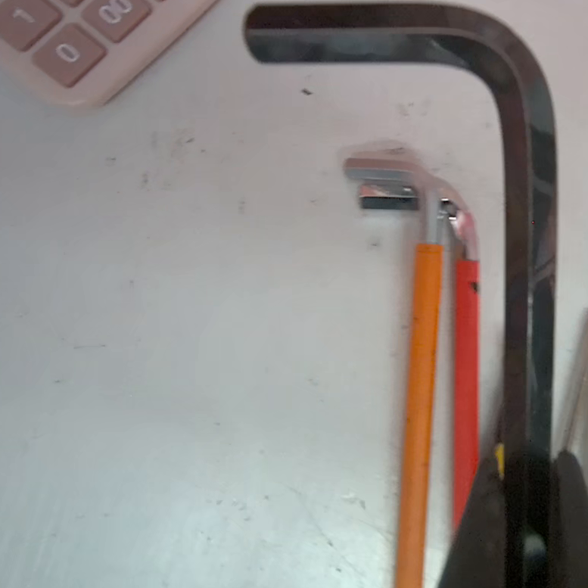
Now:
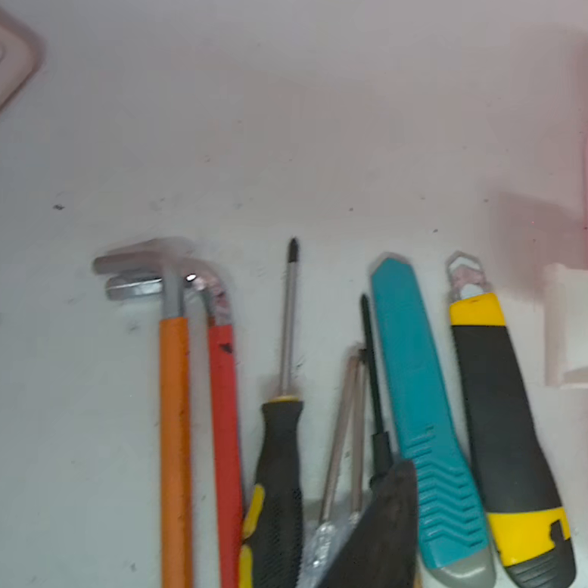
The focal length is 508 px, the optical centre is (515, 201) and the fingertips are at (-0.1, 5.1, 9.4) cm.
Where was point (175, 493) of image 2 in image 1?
[420, 437]
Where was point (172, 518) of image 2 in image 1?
[416, 463]
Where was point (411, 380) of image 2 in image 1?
out of view
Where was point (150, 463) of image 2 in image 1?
[384, 397]
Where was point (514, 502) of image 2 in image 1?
out of view
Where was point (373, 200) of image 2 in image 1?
out of view
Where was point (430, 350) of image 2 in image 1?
out of view
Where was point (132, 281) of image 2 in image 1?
[385, 193]
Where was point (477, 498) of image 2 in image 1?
out of view
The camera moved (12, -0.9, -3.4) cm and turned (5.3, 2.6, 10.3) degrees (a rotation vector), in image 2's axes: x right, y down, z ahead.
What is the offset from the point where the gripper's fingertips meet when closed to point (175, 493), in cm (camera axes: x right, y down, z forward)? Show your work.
Match in image 1: (420, 437)
Lens distortion: small
With the camera's turn undone = (420, 437) rotated by (-5.3, -2.6, -10.3) degrees = (441, 515)
Parallax in x = 441 - 175 = 266 px
Pixels from centre = 441 - 515 = -74 px
Depth = (focal length * move right - pixels from centre * move ahead) / parallax = (508 * 12 - (-74) * (-3.4)) / 266 = (6096 - 251.6) / 266 = 5844.4 / 266 = 22.0 cm
Right of the camera ≈ -14.8 cm
Down from the camera ≈ 11.8 cm
From the fingertips = (right, down, depth) - fingertips = (-14.8, 11.8, 22.0) - (-0.1, 5.1, 9.4) = (-14.7, 6.7, 12.6) cm
Between the fingers? no
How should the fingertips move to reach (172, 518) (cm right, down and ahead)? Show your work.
Match in image 1: (416, 463)
Lens distortion: small
With the camera's turn undone = (416, 463) rotated by (-5.3, -2.6, -10.3) degrees = (442, 545)
Parallax in x = 442 - 172 = 270 px
Pixels from centre = 442 - 515 = -73 px
Depth = (focal length * move right - pixels from centre * move ahead) / parallax = (508 * 12 - (-73) * (-3.4)) / 270 = (6096 - 248.2) / 270 = 5847.8 / 270 = 21.7 cm
Right of the camera ≈ -14.7 cm
Down from the camera ≈ 12.7 cm
From the fingertips = (right, down, depth) - fingertips = (-14.7, 12.7, 21.7) - (-0.1, 5.1, 9.4) = (-14.6, 7.6, 12.3) cm
Between the fingers? no
